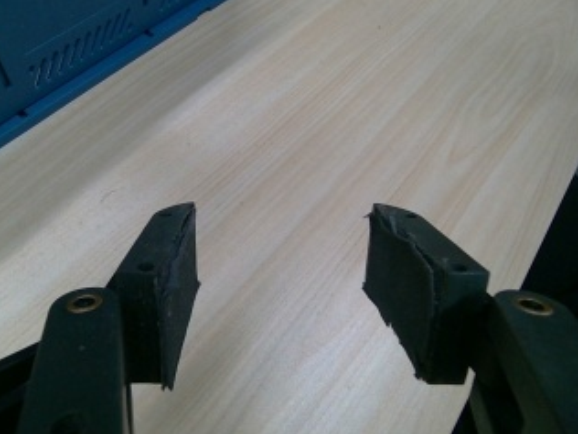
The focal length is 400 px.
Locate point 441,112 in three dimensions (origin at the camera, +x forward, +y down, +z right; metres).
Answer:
(0.257, -0.065, 0.094)

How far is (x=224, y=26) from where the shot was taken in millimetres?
238

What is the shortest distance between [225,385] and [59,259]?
0.085 metres

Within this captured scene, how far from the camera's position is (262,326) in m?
0.168

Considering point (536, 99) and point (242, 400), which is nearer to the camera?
point (242, 400)

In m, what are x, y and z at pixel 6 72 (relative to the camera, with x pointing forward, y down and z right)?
(0.151, -0.060, -0.117)

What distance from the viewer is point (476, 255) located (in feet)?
0.709

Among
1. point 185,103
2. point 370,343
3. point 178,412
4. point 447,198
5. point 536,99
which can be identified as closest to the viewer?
point 178,412

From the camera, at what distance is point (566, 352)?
0.201 feet

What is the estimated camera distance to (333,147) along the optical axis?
0.221 metres

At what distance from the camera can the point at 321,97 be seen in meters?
0.234

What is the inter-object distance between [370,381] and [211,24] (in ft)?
0.699

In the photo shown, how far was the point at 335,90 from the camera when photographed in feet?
0.787

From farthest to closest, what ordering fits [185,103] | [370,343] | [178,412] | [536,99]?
[536,99]
[185,103]
[370,343]
[178,412]

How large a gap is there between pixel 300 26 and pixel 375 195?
0.124 meters

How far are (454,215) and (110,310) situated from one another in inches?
7.84

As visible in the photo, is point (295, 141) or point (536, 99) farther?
point (536, 99)

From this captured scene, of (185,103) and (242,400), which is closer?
(242,400)

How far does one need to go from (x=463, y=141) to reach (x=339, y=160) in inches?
3.39

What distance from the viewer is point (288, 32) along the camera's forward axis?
0.822ft

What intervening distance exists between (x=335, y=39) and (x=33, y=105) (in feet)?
0.601

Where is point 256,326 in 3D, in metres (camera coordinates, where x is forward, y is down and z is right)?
(0.167, 0.046, -0.014)

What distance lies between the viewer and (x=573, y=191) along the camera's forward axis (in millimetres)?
342
